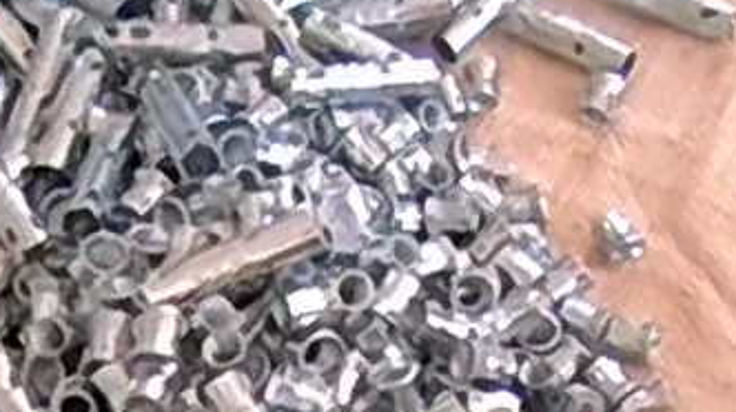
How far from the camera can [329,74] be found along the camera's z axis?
39.5cm

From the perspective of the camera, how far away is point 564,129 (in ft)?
1.350

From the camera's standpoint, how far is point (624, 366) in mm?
363

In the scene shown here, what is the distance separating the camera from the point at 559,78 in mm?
420

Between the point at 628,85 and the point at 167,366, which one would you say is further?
the point at 628,85

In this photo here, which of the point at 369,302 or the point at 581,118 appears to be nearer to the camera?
the point at 369,302

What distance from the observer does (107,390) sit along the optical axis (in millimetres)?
329

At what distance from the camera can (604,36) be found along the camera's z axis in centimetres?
42.0

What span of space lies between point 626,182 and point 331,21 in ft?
0.310

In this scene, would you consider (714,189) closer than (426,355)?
No

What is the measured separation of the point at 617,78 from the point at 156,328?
161 mm

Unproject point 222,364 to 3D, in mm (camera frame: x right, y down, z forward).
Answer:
(-32, 35, 322)

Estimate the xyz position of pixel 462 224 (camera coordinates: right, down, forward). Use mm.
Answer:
(25, 5, 378)

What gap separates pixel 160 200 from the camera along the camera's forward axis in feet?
1.188

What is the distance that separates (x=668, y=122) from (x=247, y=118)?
0.390 feet

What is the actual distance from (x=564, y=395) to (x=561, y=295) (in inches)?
1.30

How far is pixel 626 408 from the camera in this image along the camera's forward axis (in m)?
0.353

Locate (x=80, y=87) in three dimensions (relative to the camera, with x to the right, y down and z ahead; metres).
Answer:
(-0.078, -0.032, 0.406)

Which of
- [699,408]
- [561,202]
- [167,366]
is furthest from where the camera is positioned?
[561,202]

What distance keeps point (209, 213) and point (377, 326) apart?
5.1cm

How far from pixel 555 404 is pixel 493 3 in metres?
0.136

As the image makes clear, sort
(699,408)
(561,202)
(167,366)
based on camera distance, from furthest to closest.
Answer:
(561,202), (699,408), (167,366)

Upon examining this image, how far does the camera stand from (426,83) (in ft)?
1.331
